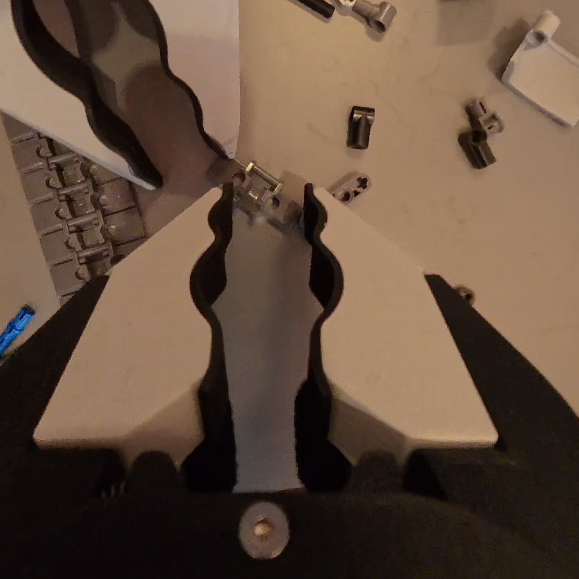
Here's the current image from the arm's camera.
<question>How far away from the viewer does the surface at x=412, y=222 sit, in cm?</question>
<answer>The surface at x=412, y=222 sits about 17.1 cm away.</answer>
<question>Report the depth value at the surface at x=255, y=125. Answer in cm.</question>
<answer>16.1 cm or so.</answer>
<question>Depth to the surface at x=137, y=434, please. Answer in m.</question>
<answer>Looks like 0.066 m.</answer>
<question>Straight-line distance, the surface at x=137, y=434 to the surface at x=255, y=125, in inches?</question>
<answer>I get 5.1 in.</answer>
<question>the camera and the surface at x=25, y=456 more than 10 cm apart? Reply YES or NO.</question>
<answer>NO</answer>
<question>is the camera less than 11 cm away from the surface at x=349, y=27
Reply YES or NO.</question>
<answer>NO</answer>
